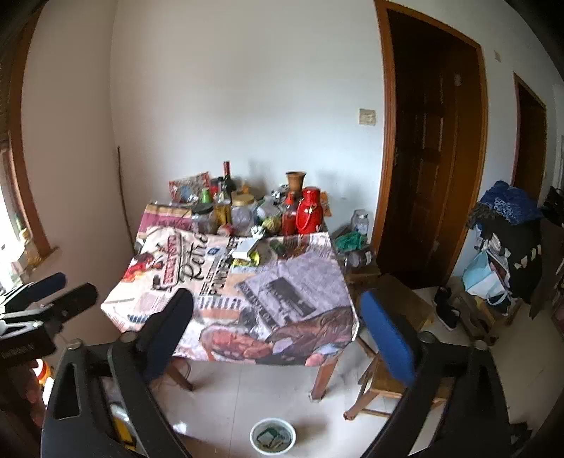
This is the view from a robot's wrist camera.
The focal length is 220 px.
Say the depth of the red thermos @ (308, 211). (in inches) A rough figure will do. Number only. 31
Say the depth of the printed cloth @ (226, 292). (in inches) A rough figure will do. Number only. 23
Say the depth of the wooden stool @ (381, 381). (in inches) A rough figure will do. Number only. 21
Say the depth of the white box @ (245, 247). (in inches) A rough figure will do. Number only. 29
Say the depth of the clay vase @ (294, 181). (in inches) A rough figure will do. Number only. 33
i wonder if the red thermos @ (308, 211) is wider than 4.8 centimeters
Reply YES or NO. YES.
